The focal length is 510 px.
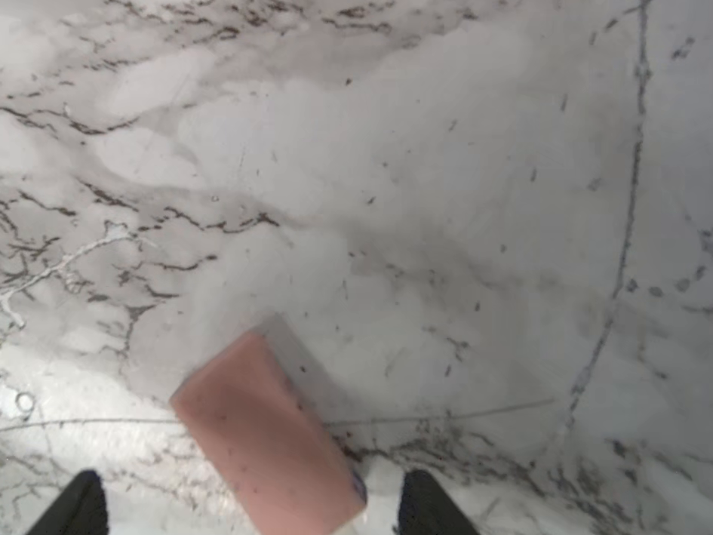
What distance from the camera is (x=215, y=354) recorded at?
0.12 m

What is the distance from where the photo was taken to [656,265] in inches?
4.90

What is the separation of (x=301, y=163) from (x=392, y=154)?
0.02 metres

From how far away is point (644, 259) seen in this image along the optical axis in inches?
4.88

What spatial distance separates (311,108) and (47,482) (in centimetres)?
11.4

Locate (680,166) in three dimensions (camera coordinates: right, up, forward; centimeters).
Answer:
(6.6, 2.1, 12.1)

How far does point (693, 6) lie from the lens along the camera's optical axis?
11.6 centimetres

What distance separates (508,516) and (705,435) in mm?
45

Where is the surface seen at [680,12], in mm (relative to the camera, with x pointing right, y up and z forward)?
(65, 50, 116)

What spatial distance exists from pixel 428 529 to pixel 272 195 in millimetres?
69

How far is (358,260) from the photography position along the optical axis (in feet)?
0.40

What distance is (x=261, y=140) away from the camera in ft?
0.38

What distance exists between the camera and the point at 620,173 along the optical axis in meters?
0.12

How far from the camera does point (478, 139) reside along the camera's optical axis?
118mm

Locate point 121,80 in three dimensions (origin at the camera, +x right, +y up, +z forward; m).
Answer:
(-0.057, 0.043, 0.112)

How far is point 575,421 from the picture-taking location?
0.13 metres

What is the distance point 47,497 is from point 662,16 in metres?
0.18

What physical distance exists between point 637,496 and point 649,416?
17 millimetres
